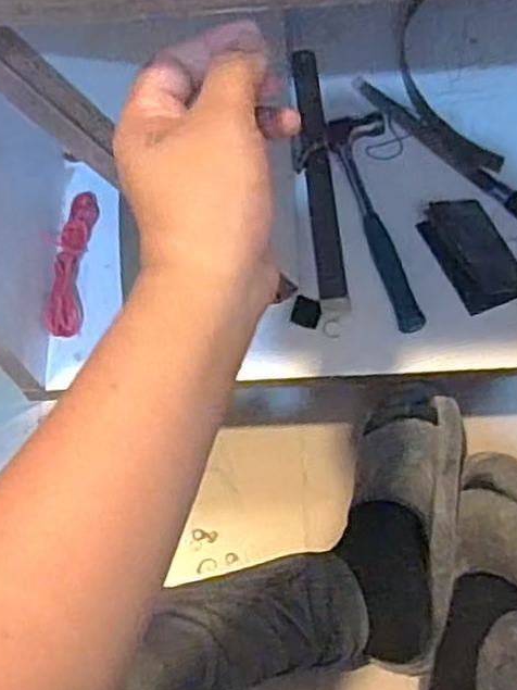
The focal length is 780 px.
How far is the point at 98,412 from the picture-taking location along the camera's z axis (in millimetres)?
306

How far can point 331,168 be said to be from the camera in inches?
32.67

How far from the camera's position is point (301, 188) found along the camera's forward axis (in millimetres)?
827

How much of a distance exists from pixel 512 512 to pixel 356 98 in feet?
1.553

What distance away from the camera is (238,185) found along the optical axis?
32.4 cm

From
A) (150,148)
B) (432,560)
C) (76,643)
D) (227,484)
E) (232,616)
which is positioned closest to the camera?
(76,643)

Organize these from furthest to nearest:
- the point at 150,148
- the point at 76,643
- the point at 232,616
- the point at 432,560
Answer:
1. the point at 432,560
2. the point at 232,616
3. the point at 150,148
4. the point at 76,643

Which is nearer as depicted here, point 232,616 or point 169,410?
point 169,410

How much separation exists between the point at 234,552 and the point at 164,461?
55.3 cm

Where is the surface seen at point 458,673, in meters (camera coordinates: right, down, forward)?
(0.188, 0.308, 0.703)

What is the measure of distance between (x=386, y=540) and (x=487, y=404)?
23.9 centimetres

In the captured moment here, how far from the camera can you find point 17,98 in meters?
0.522

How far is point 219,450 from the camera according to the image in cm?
86.9

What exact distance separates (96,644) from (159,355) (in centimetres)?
11.2

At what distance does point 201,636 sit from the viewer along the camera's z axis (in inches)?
24.64

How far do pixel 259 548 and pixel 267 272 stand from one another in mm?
550

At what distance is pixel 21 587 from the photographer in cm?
28.2

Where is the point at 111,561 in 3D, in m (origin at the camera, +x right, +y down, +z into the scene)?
(-0.055, 0.083, 0.296)

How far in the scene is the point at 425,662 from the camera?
2.375 ft

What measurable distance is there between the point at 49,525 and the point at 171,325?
90 millimetres

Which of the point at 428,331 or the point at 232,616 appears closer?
the point at 232,616

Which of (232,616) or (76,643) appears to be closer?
(76,643)

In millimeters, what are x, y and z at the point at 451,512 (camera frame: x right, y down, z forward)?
(193, 168, 760)
